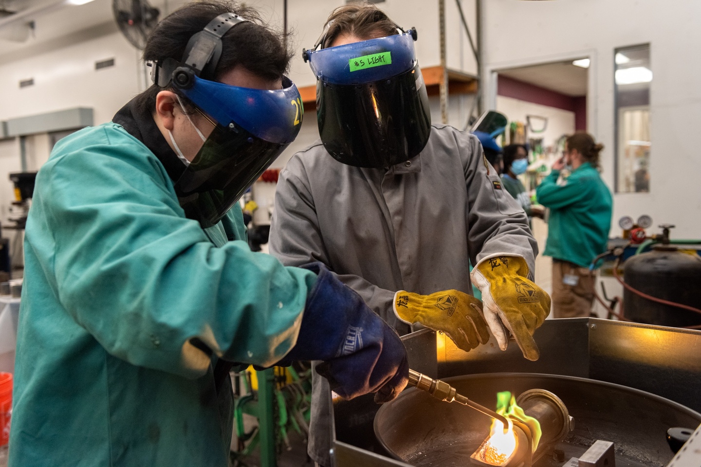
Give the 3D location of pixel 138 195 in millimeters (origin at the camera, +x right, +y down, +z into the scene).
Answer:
(-266, -48, 659)

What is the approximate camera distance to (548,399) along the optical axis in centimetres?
107

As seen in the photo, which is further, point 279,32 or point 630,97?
point 630,97

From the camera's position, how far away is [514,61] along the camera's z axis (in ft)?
15.6

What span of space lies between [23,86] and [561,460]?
9.65 meters

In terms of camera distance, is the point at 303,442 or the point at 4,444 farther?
the point at 303,442

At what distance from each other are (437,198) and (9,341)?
2241mm

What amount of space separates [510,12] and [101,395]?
16.1 feet

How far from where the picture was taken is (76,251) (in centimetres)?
62

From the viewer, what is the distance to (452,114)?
5094 millimetres

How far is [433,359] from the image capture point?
1.23 meters

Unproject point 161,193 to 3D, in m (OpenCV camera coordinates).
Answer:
(-0.26, -0.06, 0.72)

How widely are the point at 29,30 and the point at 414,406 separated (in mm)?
8970

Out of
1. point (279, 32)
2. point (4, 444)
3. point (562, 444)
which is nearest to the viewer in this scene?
point (279, 32)

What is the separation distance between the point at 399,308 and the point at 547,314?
309 millimetres

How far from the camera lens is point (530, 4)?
4.73m

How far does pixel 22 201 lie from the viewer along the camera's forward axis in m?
5.96

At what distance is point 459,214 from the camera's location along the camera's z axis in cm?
135

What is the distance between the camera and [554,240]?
4.05 metres

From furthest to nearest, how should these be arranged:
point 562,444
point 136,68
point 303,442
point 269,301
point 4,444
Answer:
point 136,68, point 303,442, point 4,444, point 562,444, point 269,301

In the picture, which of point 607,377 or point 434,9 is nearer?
point 607,377

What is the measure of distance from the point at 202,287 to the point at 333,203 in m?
0.77

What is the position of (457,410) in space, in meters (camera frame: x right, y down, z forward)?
(0.24, 0.40, 1.19)
